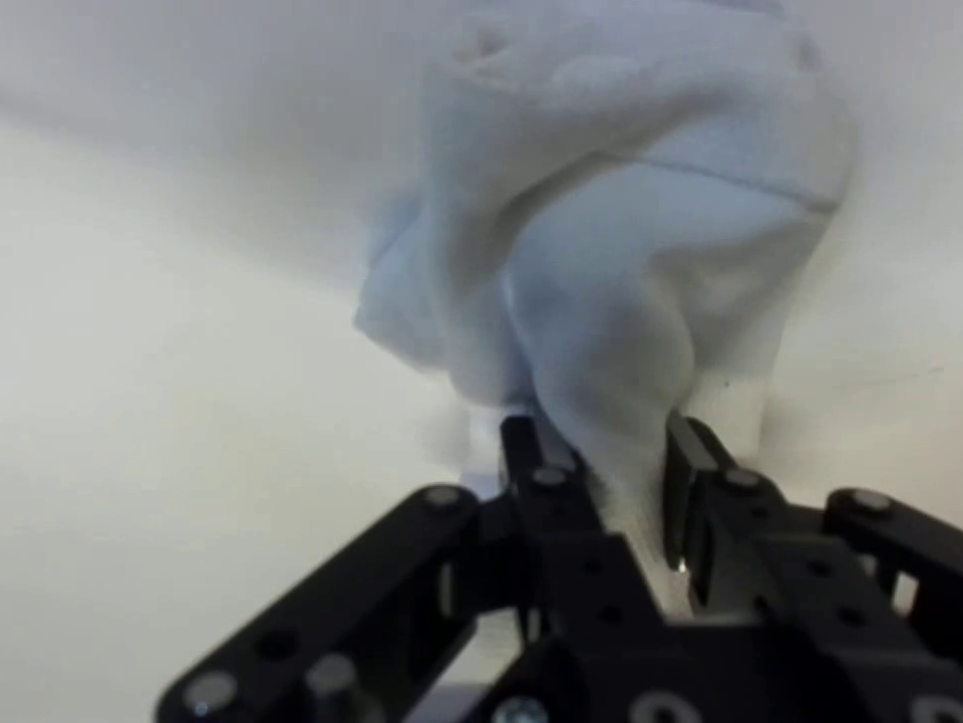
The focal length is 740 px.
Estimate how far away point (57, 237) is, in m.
0.15
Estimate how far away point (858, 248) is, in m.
0.18
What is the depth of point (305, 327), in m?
0.18
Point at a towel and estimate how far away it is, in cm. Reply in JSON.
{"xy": [603, 232], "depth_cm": 15.3}
